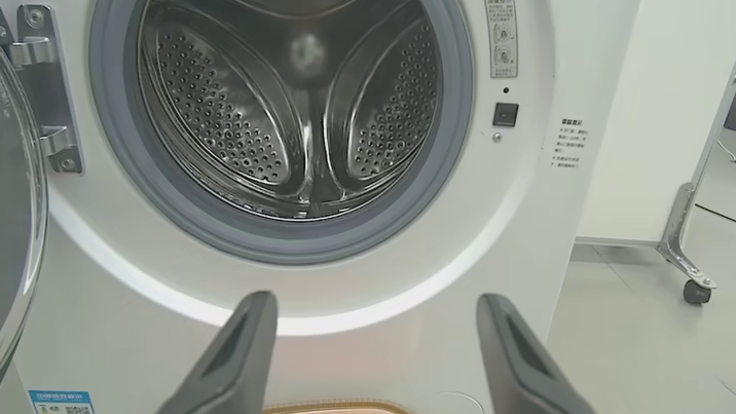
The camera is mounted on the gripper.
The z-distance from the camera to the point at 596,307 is 103 cm.
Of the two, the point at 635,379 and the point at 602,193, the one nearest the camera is the point at 635,379.
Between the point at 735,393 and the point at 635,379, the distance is 17 cm.
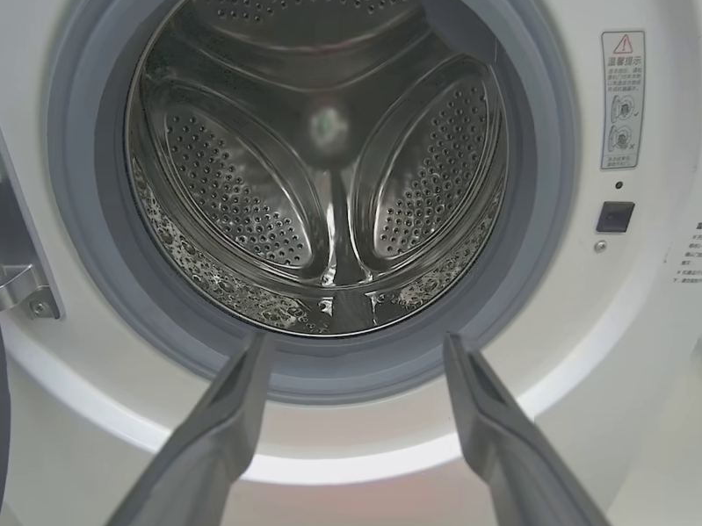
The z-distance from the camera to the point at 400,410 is 35 cm.
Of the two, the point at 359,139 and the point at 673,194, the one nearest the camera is the point at 673,194.
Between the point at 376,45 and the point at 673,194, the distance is 36 cm.
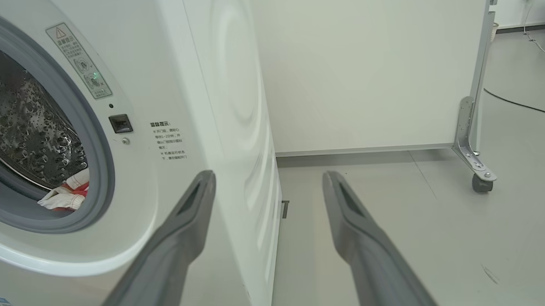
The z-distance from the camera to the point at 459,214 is 73 cm.
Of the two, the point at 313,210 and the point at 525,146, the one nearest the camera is the point at 313,210.
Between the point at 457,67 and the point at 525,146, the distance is 45 cm.
